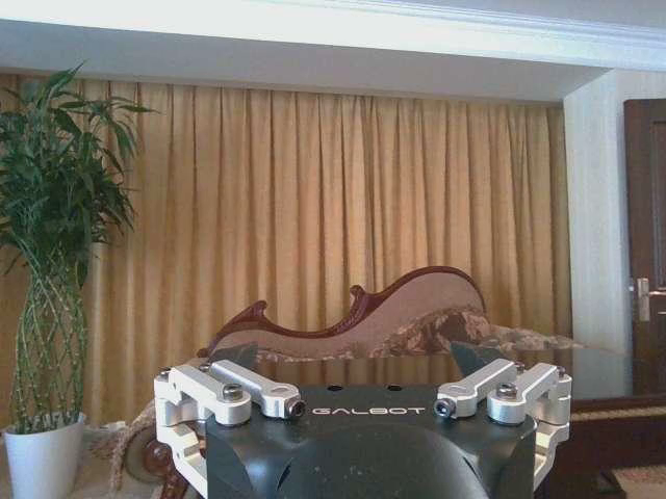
pixel (x=549, y=117) vs pixel (x=635, y=334) closest: pixel (x=635, y=334)
pixel (x=130, y=290) vs pixel (x=476, y=308) closest: pixel (x=476, y=308)
pixel (x=467, y=175) vs pixel (x=128, y=336) closest: pixel (x=128, y=336)
camera-to-pixel (x=328, y=211) distance: 9.6 feet
true distance pixel (x=128, y=336) to pixel (x=476, y=308): 7.2 feet
